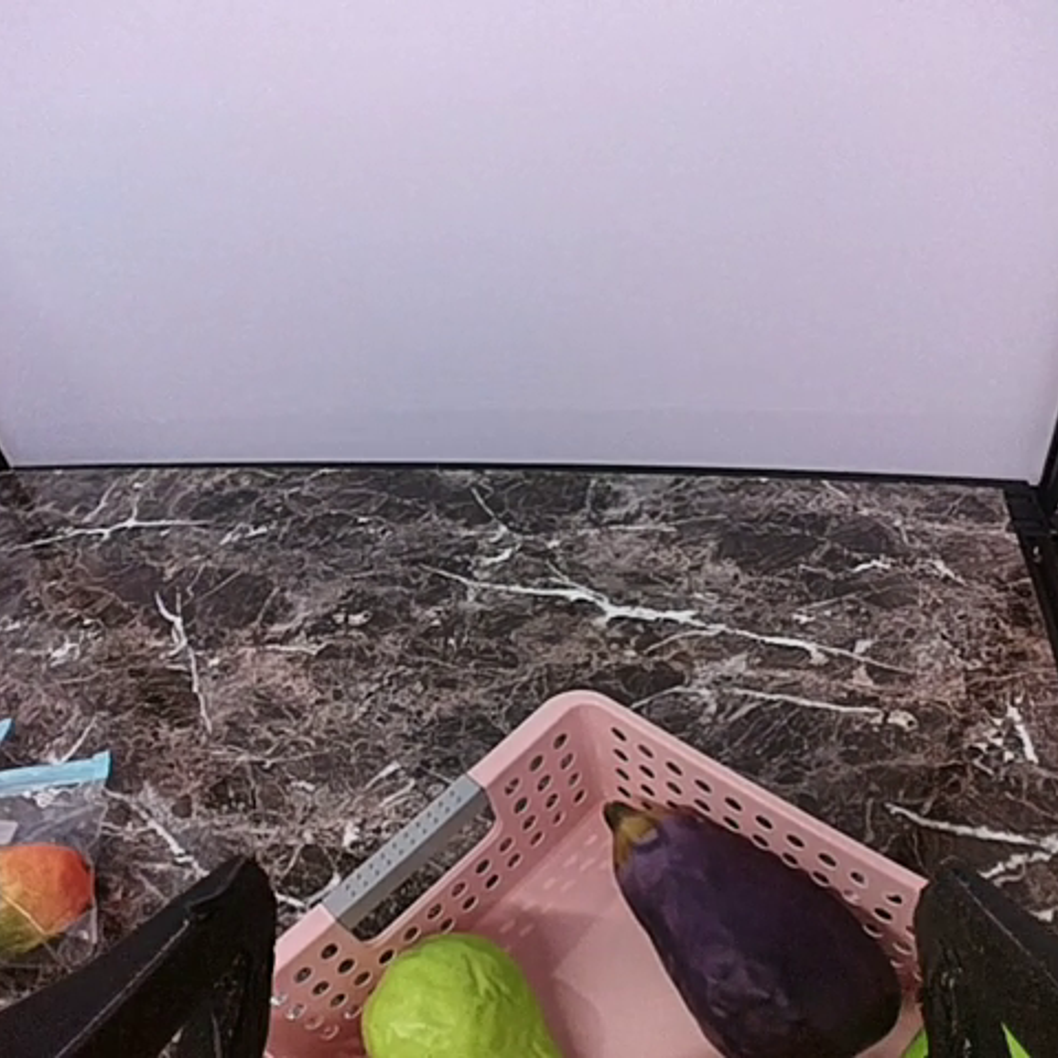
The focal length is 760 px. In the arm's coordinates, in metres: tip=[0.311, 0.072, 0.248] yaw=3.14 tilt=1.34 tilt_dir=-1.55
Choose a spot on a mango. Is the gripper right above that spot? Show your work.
Mango: pixel (20, 898)
Going straight down, the gripper lands: below the image
Offset right in the image: about -0.318 m
Offset up in the image: about 0.057 m
Image right, in the arm's axes = (cos(yaw), sin(yaw)) = (cos(3.14), sin(3.14)) = (-1.000, 0.002)
Image up, in the arm's axes = (-sin(yaw), cos(yaw)) = (-0.002, -1.000)
Move = offset right * image right + offset up * image up = -0.318 * (-1.000, 0.002) + 0.057 * (-0.002, -1.000) = (0.318, -0.058) m
Target = tip + move = (0.311, 0.072) + (0.318, -0.058) = (0.629, 0.014) m
Distance to move = sqrt(0.318^2 + (-0.058)^2) = 0.323 m
Lined up (within 0.02 m)? 0.323 >= 0.02, so no
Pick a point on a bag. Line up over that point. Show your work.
Bag: pixel (5, 838)
Going straight down, the gripper lands: below the image
Offset right in the image: about -0.346 m
Offset up in the image: about 0.089 m
Image right, in the arm's axes = (cos(yaw), sin(yaw)) = (cos(3.14), sin(3.14)) = (-1.000, 0.002)
Image up, in the arm's axes = (-sin(yaw), cos(yaw)) = (-0.002, -1.000)
Move = offset right * image right + offset up * image up = -0.346 * (-1.000, 0.002) + 0.089 * (-0.002, -1.000) = (0.346, -0.090) m
Target = tip + move = (0.311, 0.072) + (0.346, -0.090) = (0.657, -0.018) m
Distance to move = sqrt(0.346^2 + (-0.090)^2) = 0.358 m
Already lined up (within 0.02 m)? 0.358 >= 0.02, so no
